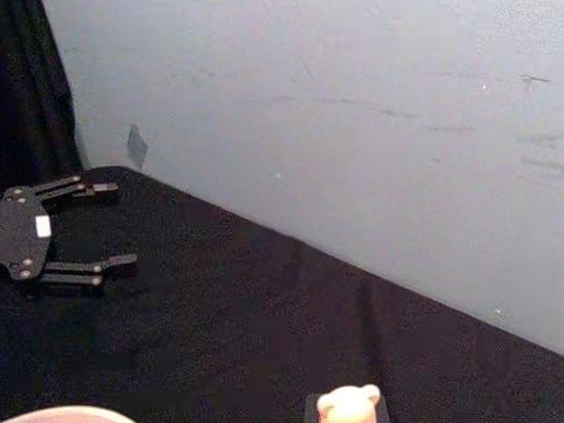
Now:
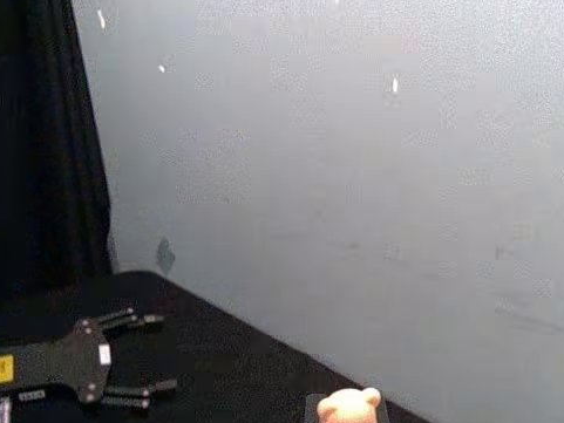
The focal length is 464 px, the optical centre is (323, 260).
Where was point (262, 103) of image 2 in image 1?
out of view
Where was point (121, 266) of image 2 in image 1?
[91, 163]
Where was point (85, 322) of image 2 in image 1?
[17, 191]
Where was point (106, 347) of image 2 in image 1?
[44, 218]
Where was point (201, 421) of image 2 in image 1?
[178, 311]
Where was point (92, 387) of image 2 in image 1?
[27, 263]
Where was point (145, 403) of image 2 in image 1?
[97, 280]
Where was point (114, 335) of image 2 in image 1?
[56, 207]
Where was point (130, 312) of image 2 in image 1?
[76, 180]
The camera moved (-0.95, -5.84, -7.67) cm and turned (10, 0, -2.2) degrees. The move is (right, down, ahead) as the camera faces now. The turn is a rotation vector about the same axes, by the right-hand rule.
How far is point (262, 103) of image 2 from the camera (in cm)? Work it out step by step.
Same point in image 1: out of view, so can't triangulate
Depth by eye ≈ 59.2 cm
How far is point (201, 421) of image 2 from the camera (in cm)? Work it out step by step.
Same point in image 1: (178, 311)
Lens distortion: small
Corrected for the turn = (178, 311) rotated by (-10, 0, 2.2) degrees = (170, 390)
Parallax in x = 170 - 201 = -31 px
Pixels from centre = 170 - 323 = -153 px
Depth = (focal length · move right - pixels from centre · move ahead) / parallax = (464 · (-0.95) - (-153) · (-7.67)) / (-31) = (-440.8 - 1173.51) / (-31) = -1614.31 / (-31) = 52.1 cm
